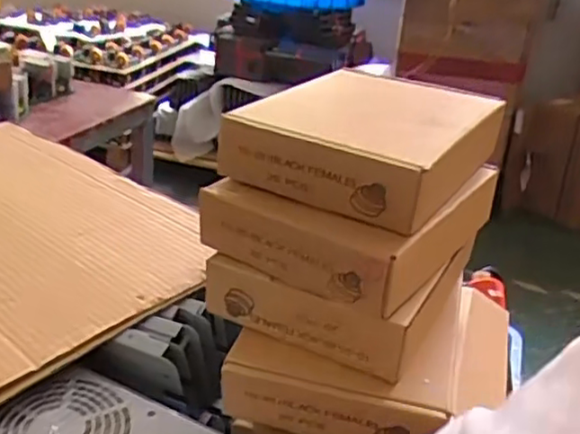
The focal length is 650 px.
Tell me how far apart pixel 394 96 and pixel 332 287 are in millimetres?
168

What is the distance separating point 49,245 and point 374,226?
0.993 ft

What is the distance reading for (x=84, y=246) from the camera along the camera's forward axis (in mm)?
540

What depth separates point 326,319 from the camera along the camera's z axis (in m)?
0.38

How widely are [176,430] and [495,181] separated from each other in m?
0.27

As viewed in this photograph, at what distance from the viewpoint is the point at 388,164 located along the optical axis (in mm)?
354

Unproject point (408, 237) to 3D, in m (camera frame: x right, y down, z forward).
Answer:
(0.065, 0.011, 0.361)

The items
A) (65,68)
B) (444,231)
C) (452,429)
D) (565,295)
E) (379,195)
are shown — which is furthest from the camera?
(565,295)

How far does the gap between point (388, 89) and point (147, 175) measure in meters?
1.18

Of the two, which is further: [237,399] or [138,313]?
[138,313]

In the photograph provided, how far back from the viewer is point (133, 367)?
46.1 cm

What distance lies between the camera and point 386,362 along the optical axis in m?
0.37

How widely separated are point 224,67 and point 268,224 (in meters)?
2.62

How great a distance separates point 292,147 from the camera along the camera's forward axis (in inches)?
14.92

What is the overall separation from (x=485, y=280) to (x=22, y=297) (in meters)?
0.43

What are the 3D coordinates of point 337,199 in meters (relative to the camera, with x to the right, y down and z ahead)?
(0.027, -0.010, 0.374)

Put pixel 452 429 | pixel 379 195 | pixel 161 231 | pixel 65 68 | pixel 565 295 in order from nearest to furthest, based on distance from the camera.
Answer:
pixel 452 429, pixel 379 195, pixel 161 231, pixel 65 68, pixel 565 295

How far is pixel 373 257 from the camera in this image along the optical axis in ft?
1.13

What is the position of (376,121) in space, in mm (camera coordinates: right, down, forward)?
(53, -58, 407)

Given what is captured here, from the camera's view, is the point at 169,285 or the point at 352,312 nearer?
the point at 352,312

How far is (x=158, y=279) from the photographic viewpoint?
0.50 meters

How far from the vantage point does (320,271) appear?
1.203 ft

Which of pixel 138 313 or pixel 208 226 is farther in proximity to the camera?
pixel 138 313
